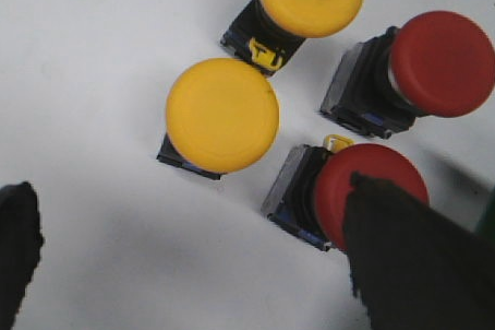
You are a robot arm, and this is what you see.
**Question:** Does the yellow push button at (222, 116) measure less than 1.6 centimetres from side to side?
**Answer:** no

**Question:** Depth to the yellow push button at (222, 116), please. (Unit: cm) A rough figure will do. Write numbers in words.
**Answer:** eighteen centimetres

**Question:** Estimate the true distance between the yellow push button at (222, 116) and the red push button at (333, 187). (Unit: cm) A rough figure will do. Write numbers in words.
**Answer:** four centimetres

